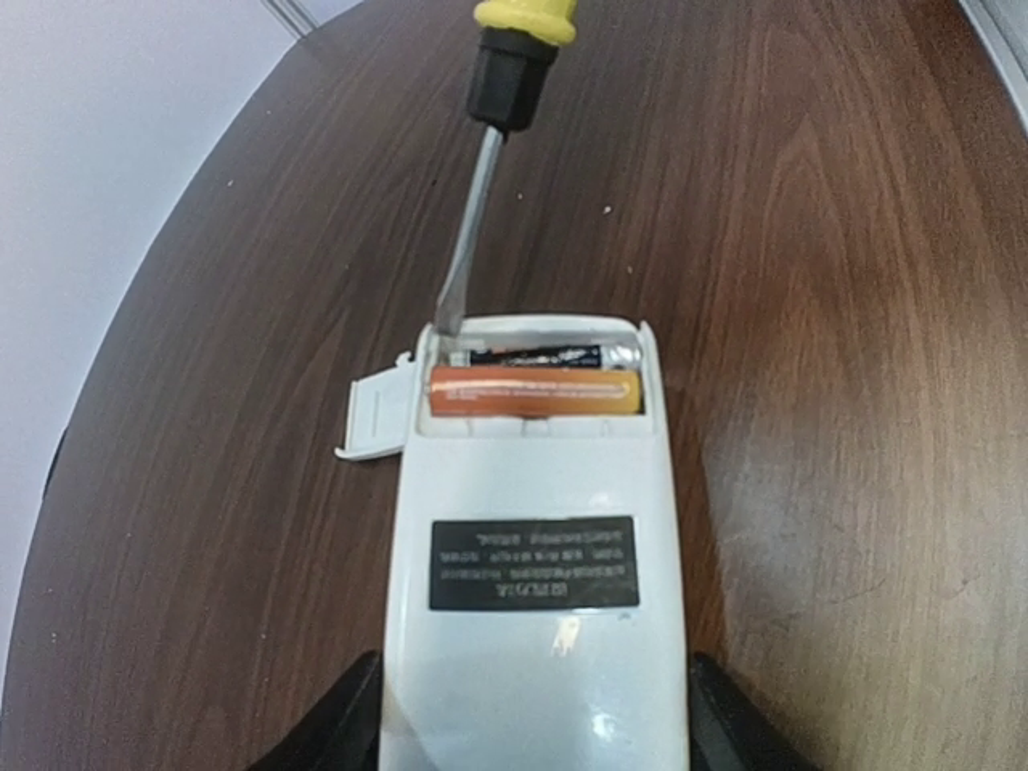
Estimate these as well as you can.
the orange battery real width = 0.010 meters
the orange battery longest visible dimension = 0.043 meters
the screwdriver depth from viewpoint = 0.079 meters
